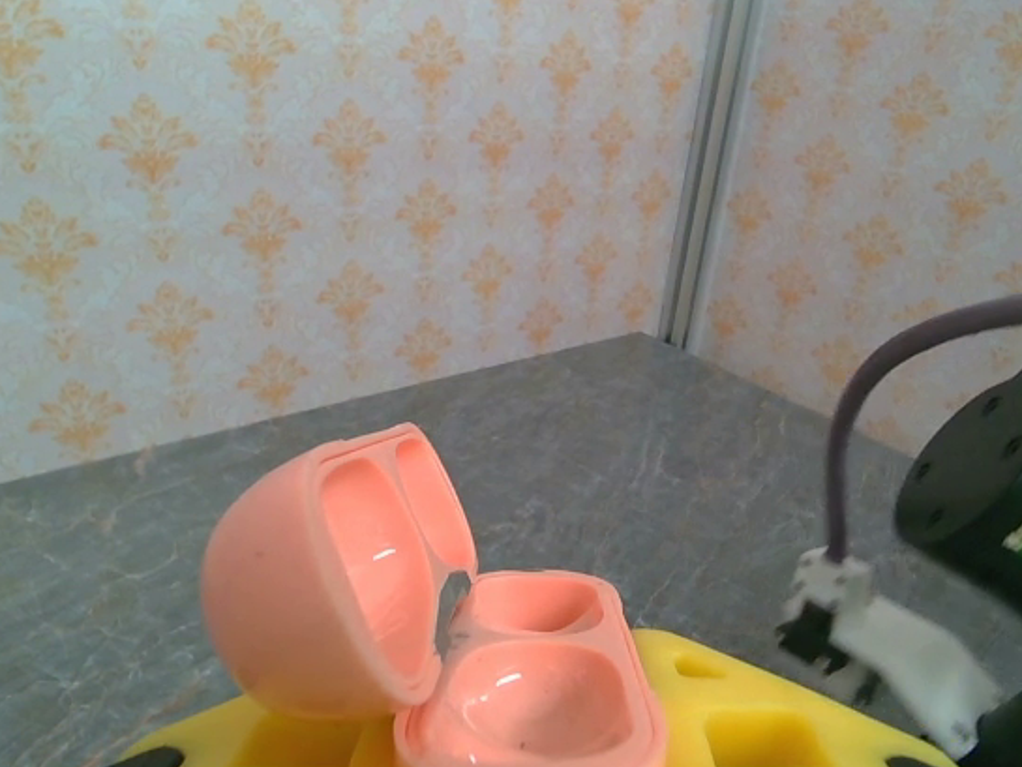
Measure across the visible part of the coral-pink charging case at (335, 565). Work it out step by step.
Actual span ≈ 2.4 cm
Endpoints: (307, 452), (373, 714)
Apparent span = √((373 - 307)² + (714 - 452)²) = 270 px
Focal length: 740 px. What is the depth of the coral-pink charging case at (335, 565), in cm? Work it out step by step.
Depth = focal length · actual span / apparent span = 740 · 2.4 / 270 = 6.6 cm
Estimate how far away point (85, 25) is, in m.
0.436
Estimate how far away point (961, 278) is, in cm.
64.9
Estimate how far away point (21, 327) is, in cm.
47.5
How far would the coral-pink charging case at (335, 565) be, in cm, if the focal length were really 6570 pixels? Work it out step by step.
Depth = focal length · actual span / apparent span = 6570 · 2.4 / 270 = 58.4 cm
